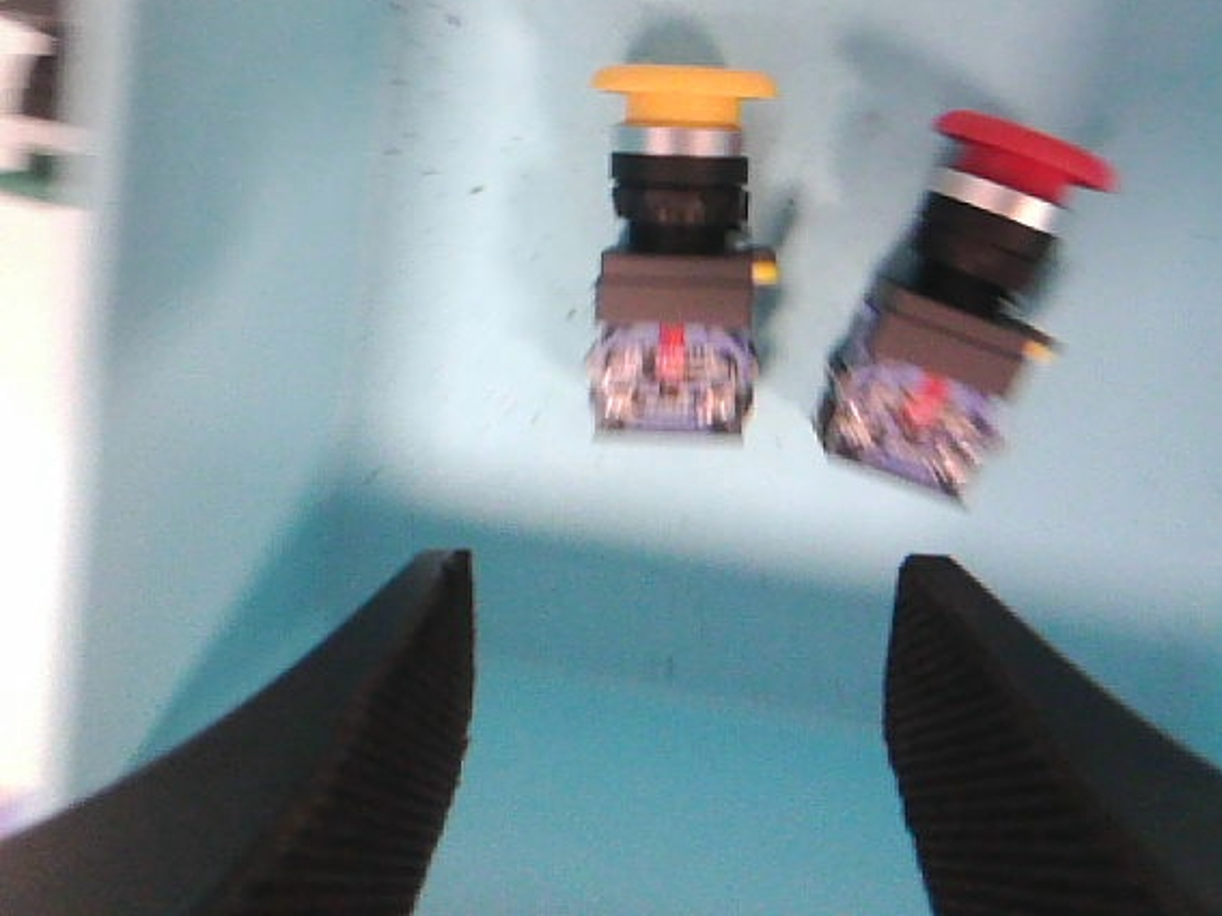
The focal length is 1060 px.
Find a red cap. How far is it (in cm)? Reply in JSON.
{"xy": [1003, 151], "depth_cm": 21.6}
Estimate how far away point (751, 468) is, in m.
0.261
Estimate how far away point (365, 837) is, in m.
0.082
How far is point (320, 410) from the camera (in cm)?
24.3
